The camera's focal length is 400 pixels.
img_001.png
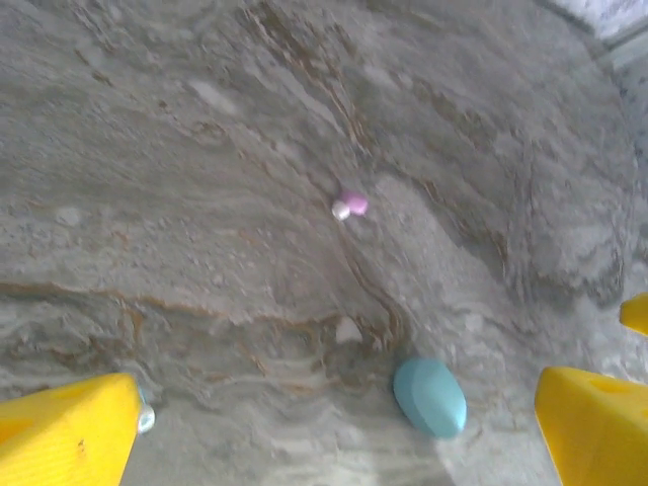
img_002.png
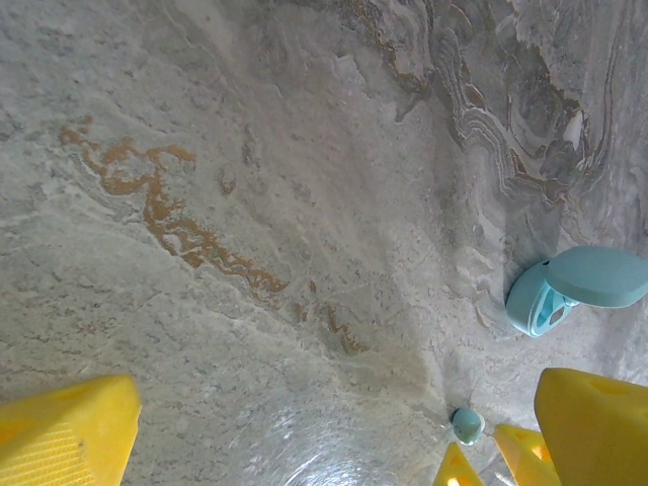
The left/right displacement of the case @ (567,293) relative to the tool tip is 11.3 cm right.
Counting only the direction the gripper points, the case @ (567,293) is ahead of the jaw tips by 9.4 cm.
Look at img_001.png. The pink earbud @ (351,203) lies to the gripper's right.
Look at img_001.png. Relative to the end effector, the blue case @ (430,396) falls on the right.
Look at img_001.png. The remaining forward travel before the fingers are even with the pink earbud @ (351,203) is 20.2 cm.
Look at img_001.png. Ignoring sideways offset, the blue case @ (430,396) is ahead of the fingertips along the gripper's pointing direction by 13.0 cm.
